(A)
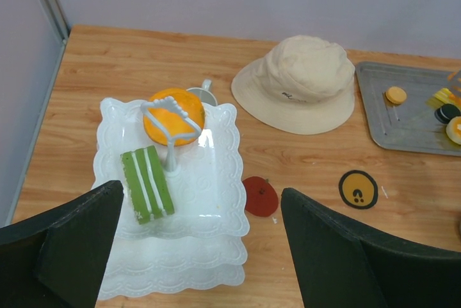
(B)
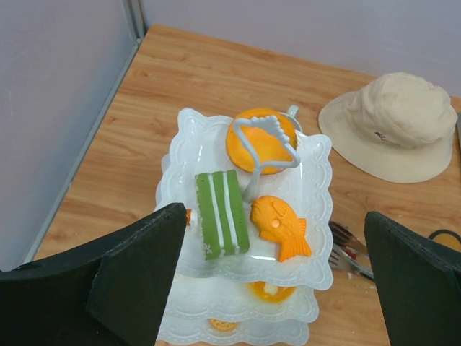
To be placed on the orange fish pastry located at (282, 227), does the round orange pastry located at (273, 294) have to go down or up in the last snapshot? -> Up
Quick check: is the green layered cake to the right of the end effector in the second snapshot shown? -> No
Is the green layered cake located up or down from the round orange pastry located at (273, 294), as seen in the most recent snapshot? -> Up
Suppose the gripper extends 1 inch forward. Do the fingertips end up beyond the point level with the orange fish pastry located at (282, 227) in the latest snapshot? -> No
